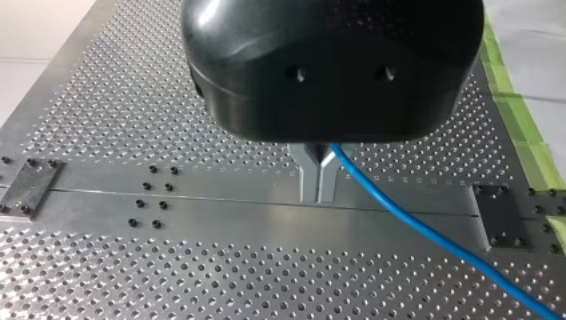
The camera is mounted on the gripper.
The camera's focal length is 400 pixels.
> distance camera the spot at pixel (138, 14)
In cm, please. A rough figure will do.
85 cm from the camera.
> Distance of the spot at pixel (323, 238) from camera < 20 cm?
no
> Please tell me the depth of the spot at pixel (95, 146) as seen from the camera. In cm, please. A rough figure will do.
Depth: 60 cm.
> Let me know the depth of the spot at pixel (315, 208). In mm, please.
Depth: 537 mm.
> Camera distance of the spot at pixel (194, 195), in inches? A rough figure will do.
I'd estimate 22 in.
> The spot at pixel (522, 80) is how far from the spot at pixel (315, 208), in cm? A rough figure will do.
Estimated: 48 cm.
